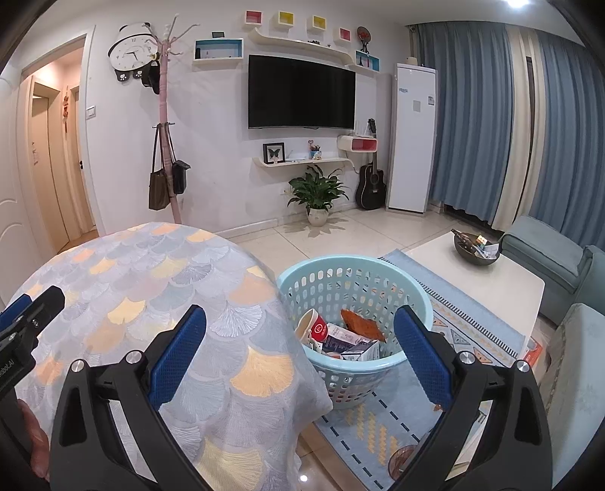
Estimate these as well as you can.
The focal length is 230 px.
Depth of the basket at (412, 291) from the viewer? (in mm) Looks like 380 mm.
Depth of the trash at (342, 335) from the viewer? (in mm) Looks like 481 mm.
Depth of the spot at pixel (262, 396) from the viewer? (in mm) Looks like 148 mm.
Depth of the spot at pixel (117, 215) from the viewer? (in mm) Looks like 1341 mm.
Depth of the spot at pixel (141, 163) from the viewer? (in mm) Looks like 1302 mm.
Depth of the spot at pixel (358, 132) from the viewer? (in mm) Looks like 2161 mm.
